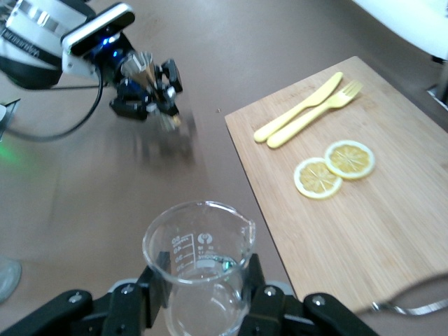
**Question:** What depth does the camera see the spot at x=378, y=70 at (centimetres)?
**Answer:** 41.6

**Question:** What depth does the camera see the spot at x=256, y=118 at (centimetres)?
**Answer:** 42.8

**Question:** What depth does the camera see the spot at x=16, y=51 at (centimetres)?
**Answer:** 34.8

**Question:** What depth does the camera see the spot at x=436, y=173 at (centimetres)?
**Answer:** 29.4

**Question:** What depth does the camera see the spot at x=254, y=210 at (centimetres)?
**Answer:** 36.4

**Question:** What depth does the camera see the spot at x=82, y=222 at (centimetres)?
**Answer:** 46.2

